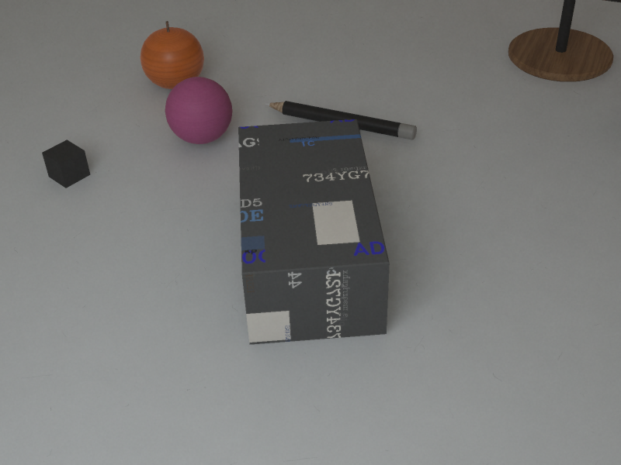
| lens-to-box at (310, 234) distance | 543 millimetres |
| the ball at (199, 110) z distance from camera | 702 millimetres |
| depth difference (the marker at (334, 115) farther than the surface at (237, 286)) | 149 millimetres |
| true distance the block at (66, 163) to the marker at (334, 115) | 235 millimetres |
